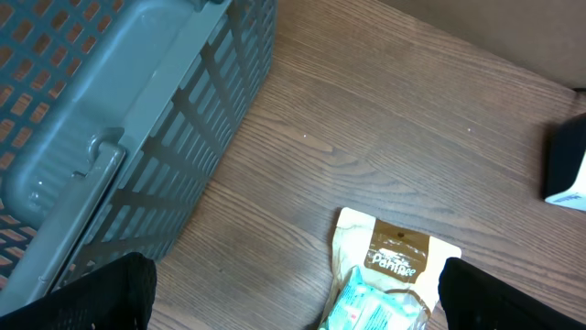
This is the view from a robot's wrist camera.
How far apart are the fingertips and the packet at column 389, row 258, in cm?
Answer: 28.9 centimetres
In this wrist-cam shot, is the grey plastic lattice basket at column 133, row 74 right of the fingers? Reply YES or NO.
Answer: NO
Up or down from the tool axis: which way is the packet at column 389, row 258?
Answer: down
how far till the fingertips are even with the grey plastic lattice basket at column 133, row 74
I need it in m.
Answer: 0.363 metres
